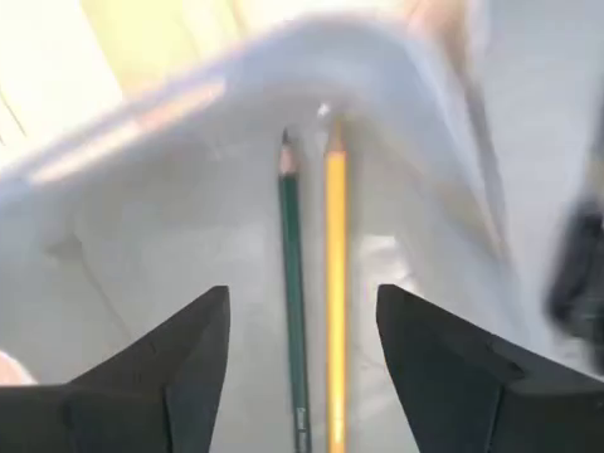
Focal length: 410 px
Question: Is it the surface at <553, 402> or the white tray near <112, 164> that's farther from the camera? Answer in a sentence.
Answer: Seen from the camera, of the surface at <553, 402> and the white tray near <112, 164> the further one is the white tray near <112, 164>.

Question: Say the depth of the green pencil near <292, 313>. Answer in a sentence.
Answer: The green pencil near <292, 313> is at a depth of 0.176 metres.

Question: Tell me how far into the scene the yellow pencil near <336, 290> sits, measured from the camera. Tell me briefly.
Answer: The depth of the yellow pencil near <336, 290> is 0.172 metres.

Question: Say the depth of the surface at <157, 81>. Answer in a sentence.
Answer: The distance between the lens and the surface at <157, 81> is 0.152 metres.

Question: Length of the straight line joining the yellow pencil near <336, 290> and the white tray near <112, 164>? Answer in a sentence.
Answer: The 3D distance between the yellow pencil near <336, 290> and the white tray near <112, 164> comes to 0.105 metres.

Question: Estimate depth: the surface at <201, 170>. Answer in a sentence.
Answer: The z-distance from the camera to the surface at <201, 170> is 0.160 metres.

